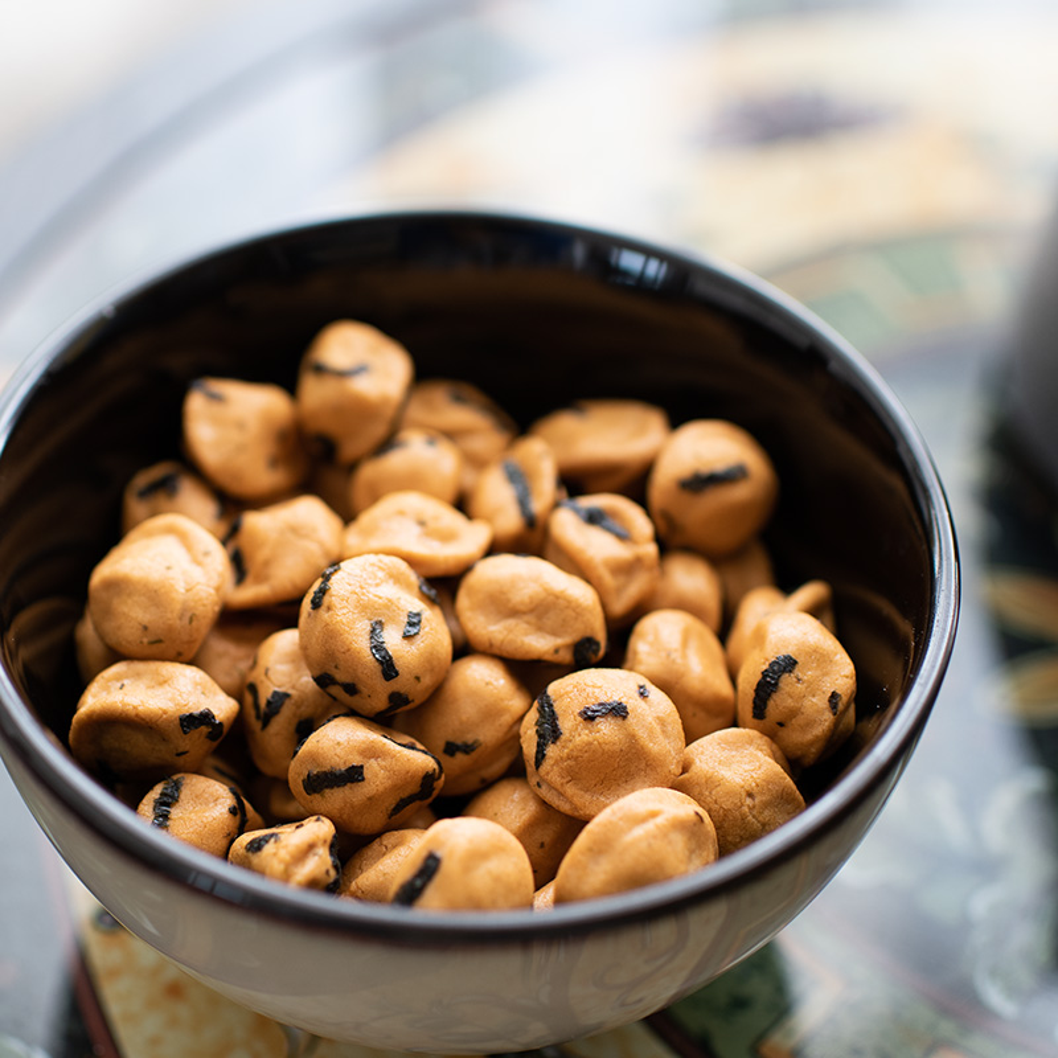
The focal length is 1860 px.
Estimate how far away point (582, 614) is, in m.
0.213
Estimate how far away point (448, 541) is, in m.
0.224
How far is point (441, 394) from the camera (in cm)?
25.1
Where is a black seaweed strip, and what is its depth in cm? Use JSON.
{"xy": [545, 728], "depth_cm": 20.3}
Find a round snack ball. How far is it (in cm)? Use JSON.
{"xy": [150, 720], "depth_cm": 20.2}
